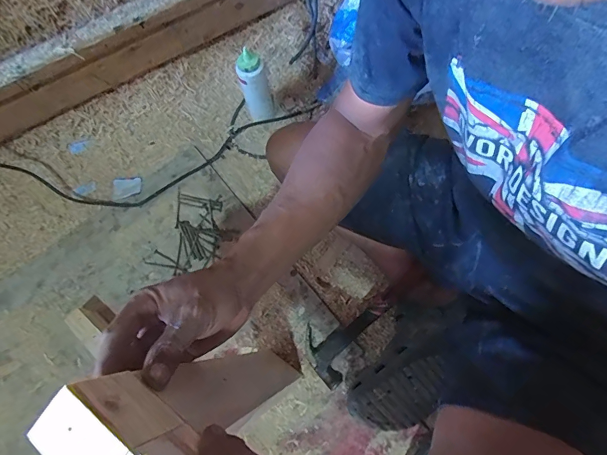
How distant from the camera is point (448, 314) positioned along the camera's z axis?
60.3 centimetres

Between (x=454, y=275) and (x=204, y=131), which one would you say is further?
(x=204, y=131)

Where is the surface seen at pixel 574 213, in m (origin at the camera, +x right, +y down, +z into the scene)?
(0.168, -0.009, 0.243)

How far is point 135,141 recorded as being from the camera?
84.4cm

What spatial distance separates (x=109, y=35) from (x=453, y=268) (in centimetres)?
69.3

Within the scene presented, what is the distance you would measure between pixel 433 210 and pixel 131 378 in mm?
440

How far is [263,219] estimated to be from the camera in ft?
1.329

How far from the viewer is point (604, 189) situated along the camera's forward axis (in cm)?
21.5

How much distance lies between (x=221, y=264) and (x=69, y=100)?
0.645m

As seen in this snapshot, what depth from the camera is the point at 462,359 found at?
1.387ft

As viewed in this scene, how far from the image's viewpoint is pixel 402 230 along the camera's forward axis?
602mm

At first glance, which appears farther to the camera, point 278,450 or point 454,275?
point 278,450

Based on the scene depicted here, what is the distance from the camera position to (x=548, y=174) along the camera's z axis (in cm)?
25.0

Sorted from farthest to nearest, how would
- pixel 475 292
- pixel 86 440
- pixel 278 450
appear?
pixel 278 450 → pixel 475 292 → pixel 86 440

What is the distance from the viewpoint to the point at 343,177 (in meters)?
0.440

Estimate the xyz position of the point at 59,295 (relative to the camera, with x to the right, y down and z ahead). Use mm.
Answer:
(-463, 129, 745)

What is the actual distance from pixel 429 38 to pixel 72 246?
751 millimetres

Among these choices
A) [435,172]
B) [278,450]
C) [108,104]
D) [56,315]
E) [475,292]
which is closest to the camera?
[475,292]

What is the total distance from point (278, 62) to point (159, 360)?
0.767 metres

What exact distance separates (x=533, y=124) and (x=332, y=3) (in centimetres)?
79.4

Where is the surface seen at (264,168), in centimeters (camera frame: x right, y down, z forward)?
(-8.2, -12.4, 82.2)

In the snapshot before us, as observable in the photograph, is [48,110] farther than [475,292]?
Yes

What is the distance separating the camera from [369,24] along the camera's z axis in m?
0.352
